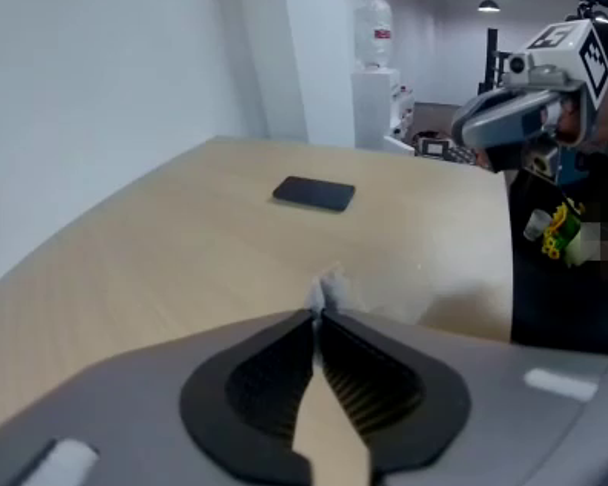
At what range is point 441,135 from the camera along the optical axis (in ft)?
5.478

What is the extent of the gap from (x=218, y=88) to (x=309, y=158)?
57.3 cm

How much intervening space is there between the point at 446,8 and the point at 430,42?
2.591ft

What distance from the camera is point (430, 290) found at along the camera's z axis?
264mm

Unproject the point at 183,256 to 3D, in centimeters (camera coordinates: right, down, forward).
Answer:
(-20.4, 2.8, 37.4)

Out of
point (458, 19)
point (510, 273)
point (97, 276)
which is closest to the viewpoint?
point (510, 273)

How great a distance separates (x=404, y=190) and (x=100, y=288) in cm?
58.2

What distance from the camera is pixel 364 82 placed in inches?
47.46

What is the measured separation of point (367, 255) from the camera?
12.57 inches

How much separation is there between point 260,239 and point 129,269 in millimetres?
249

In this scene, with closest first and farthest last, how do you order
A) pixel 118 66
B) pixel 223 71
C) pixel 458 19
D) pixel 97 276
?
pixel 97 276, pixel 118 66, pixel 223 71, pixel 458 19

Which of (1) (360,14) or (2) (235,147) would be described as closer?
(2) (235,147)

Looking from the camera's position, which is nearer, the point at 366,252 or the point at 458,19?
the point at 366,252

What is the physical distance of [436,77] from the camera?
11.202 ft

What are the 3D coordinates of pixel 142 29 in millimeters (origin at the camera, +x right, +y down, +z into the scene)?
(-524, -647, 450)

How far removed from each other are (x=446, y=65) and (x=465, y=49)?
1.690 ft

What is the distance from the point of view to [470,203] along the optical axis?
0.351 metres

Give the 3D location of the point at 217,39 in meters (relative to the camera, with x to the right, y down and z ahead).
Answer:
(-0.345, -0.775, 0.653)

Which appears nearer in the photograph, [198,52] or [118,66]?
[118,66]

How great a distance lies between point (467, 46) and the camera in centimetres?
289.5

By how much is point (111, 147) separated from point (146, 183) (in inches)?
6.62

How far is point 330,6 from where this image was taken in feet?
2.439

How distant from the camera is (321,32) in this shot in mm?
778
